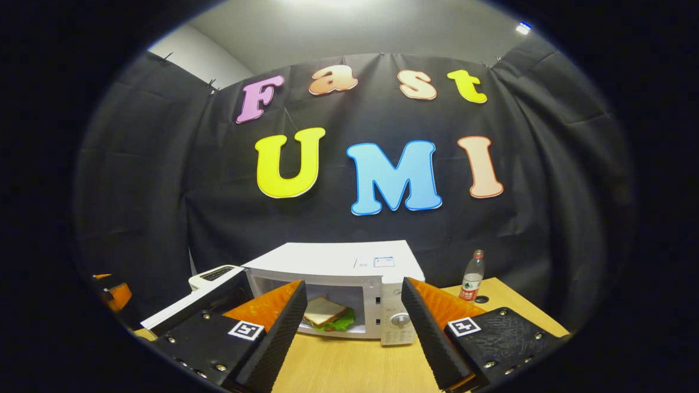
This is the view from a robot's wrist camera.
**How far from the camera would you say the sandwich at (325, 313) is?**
0.377 meters

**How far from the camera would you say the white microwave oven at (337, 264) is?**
0.403 meters

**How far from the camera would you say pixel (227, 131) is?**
0.749 meters

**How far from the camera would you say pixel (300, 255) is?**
0.484 meters

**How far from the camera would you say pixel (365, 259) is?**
0.427 meters

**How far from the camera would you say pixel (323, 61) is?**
0.759 meters

